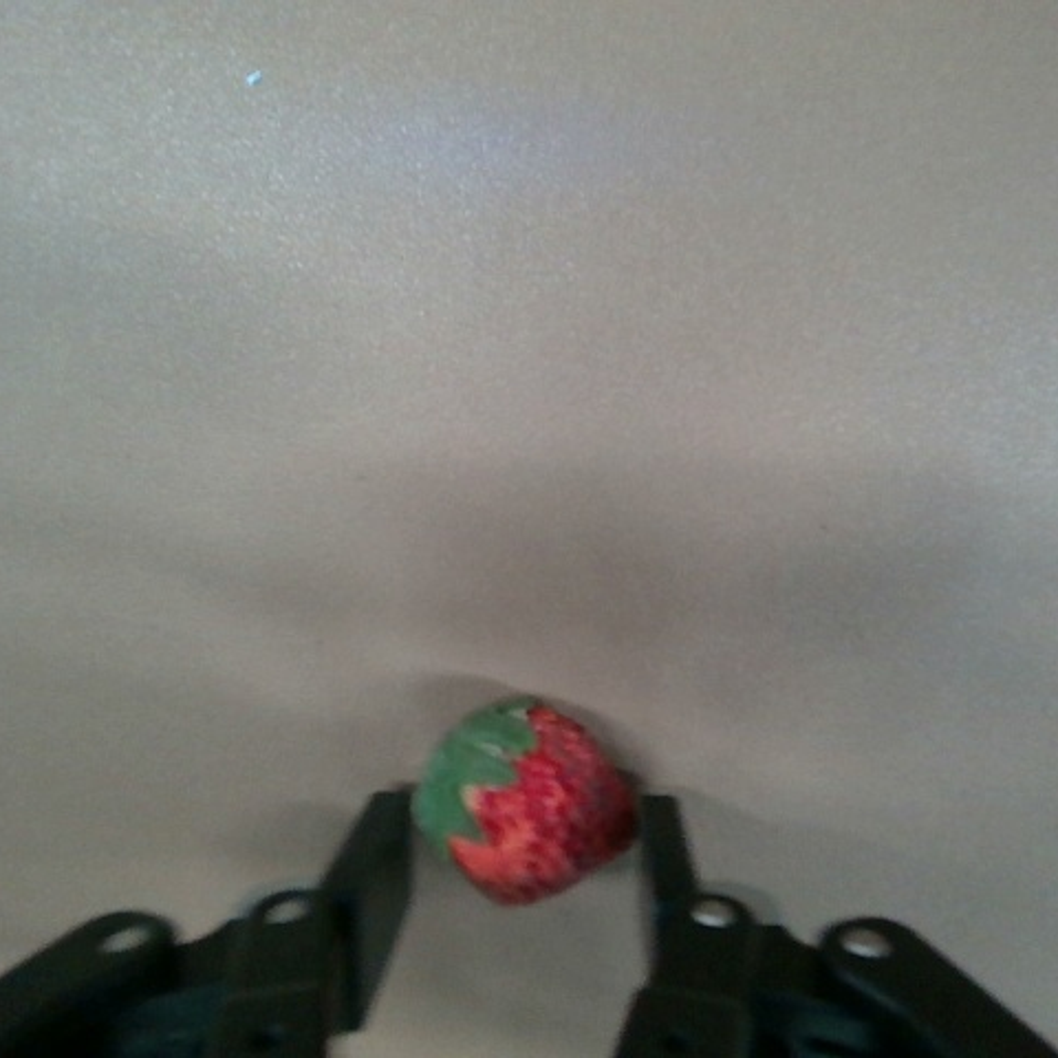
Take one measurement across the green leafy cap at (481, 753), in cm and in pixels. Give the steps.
Physical size ≈ 2.8 cm
Edge pixels: (430, 839), (515, 697)
Size in pixels = √((515 - 430)² + (839 - 697)²) = 165 px
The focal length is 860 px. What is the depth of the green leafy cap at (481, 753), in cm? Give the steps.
Depth = focal length × physical size / size in pixels = 860 × 2.8 / 165 = 14.6 cm
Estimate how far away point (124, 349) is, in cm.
14.6
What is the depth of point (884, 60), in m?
0.14
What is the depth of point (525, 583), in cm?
15.4
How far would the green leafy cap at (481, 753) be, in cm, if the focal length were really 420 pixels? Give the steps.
Depth = focal length × physical size / size in pixels = 420 × 2.8 / 165 = 7.1 cm
